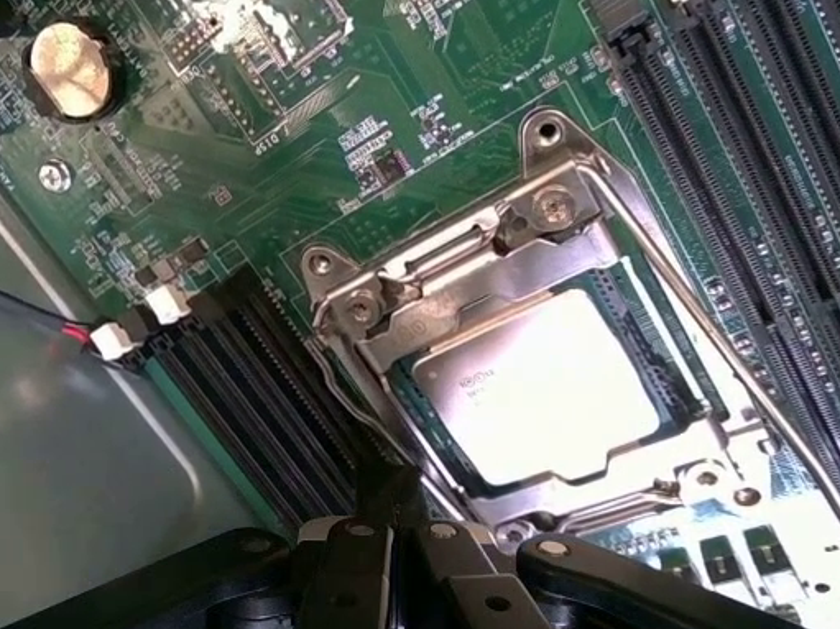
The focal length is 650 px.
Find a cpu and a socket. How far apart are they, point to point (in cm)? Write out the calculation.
Cpu: pixel (563, 385), depth ≈ 13.8 cm
Socket: pixel (536, 247), depth ≈ 12.8 cm
Offset across the image ≈ 3.0 cm
Depth offset = 13.8 − 12.8 = 1.0 cm
Straight-line distance = √(offset across the image² + depth offset²) = √(3.0² + 1.0²) = 3.2 cm
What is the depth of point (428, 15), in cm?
12.3
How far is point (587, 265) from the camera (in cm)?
12.6
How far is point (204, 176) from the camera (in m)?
0.149
